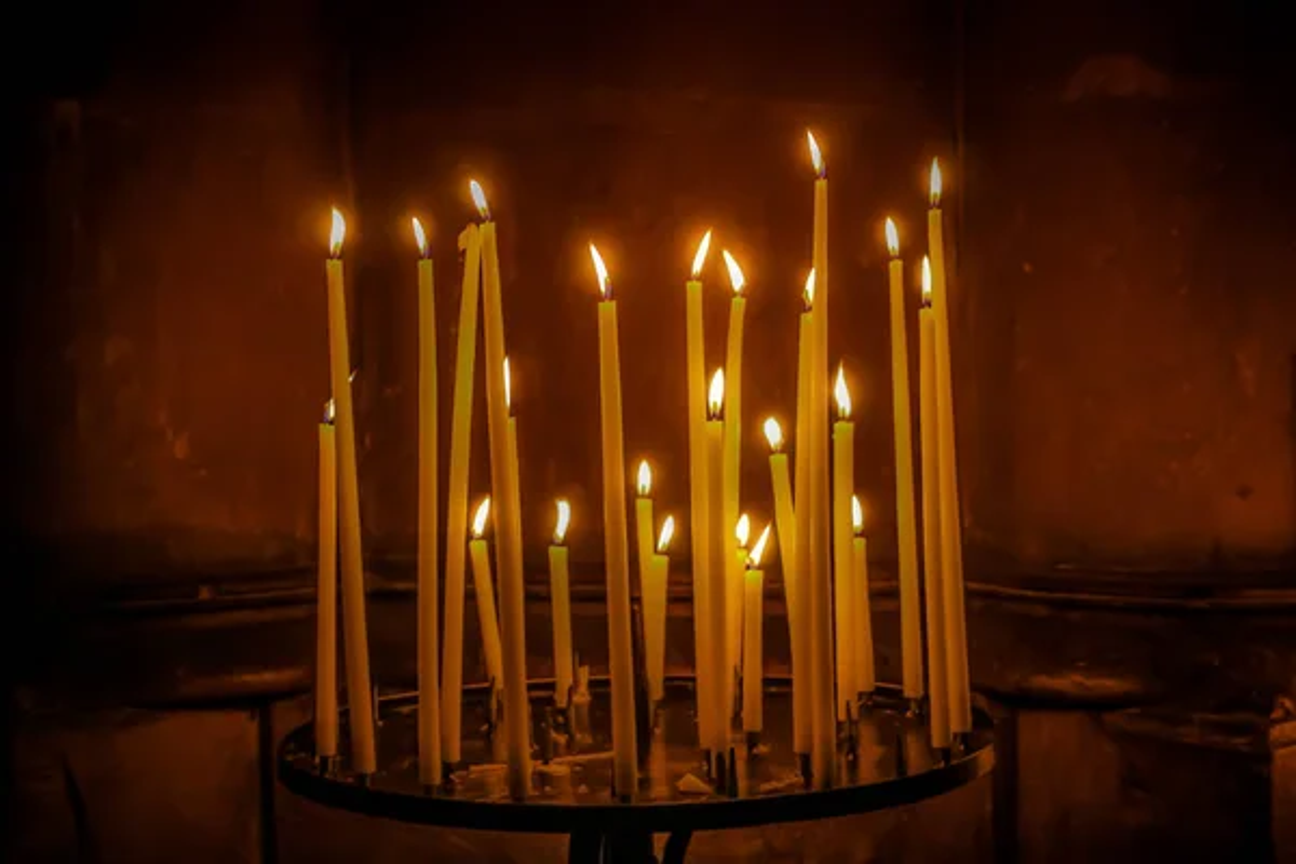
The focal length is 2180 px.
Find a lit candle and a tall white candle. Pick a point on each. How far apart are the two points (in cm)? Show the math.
Lit candle: pixel (821, 508), depth ≈ 96.1 cm
Tall white candle: pixel (348, 521), depth ≈ 98.6 cm
Difference across the image ≈ 21.2 cm
Depth difference = 98.6 - 96.1 = 2.5 cm
Straight-line distance = √(difference across the image² + depth difference²) = √(21.2² + 2.5²) = 21.3 cm
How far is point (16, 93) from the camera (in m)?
1.31
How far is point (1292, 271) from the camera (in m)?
1.32
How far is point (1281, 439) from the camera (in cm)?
131.7
